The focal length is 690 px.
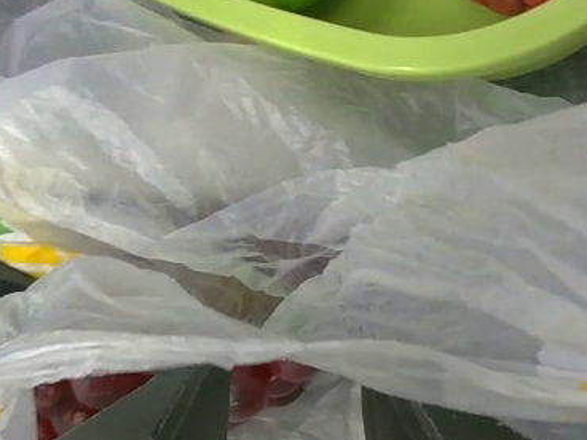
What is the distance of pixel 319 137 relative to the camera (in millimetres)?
176

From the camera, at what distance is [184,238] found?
16.0 cm

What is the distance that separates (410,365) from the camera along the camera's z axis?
11.7cm

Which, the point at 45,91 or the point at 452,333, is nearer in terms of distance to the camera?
the point at 452,333

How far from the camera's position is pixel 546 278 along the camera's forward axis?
0.507 feet

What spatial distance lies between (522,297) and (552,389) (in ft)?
0.071

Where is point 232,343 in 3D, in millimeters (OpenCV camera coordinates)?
(-11, 23, 128)

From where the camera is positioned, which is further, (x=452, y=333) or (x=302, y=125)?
(x=302, y=125)

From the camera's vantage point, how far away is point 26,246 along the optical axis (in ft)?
0.599

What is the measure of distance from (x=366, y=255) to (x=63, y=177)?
0.077 m

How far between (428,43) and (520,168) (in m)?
0.037

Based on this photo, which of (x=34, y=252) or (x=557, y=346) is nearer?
(x=557, y=346)

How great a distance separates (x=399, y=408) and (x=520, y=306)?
6.7 cm

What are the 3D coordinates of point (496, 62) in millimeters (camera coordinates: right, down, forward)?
(43, -33, 146)

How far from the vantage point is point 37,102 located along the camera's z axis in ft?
0.560

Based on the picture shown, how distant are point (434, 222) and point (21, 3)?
10.23 inches

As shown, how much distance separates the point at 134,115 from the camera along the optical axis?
17.0cm

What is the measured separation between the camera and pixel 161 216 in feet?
0.546

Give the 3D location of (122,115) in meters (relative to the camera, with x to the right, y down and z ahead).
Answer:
(-0.042, -0.025, 0.170)

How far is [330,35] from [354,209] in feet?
0.135

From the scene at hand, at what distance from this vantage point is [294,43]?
16.7cm
